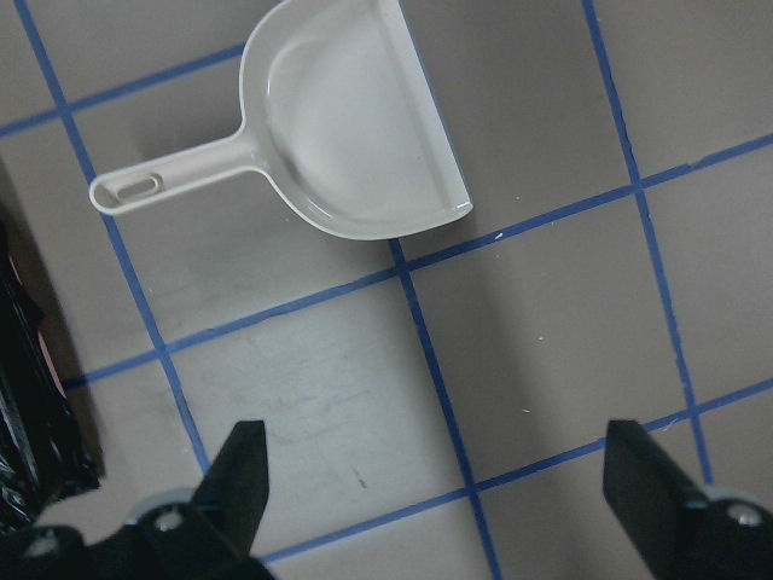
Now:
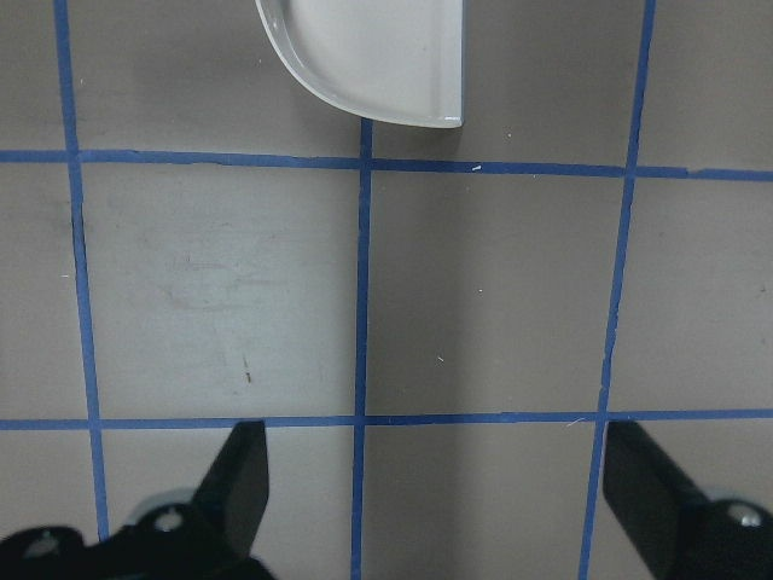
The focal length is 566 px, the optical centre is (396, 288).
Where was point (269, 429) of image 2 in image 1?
[395, 522]
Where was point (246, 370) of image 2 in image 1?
[359, 478]
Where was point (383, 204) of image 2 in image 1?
[428, 296]
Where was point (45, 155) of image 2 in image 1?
[139, 358]
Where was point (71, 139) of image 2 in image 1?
[156, 338]
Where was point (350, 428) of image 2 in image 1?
[465, 499]
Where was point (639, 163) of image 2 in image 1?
[642, 176]
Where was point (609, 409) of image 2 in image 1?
[698, 402]
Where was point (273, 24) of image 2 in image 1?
[285, 189]
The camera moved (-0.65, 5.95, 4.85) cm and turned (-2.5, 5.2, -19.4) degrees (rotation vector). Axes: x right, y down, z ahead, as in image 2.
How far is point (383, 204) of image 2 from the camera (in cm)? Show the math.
In image 1: (428, 296)
Lens distortion: small
Corrected for the turn = (428, 296) rotated by (2.5, -5.2, 19.4) degrees = (377, 273)
Parallax in y = 273 - 204 = 69 px
Pixels from centre = 273 - 288 = -15 px
Depth = (focal length * move down - pixels from centre * move ahead) / parallax = (566 * 5.95 - (-15) * 4.85) / 69 = (3367.7 - (-72.75)) / 69 = 3440.45 / 69 = 49.9 cm
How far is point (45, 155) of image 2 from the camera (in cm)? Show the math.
In image 1: (139, 358)
Lens distortion: small
Corrected for the turn = (139, 358) rotated by (2.5, -5.2, 19.4) degrees = (70, 234)
Parallax in y = 234 - 155 = 79 px
Pixels from centre = 234 - 288 = -54 px
Depth = (focal length * move down - pixels from centre * move ahead) / parallax = (566 * 5.95 - (-54) * 4.85) / 79 = (3367.7 - (-261.9)) / 79 = 3629.6 / 79 = 45.9 cm
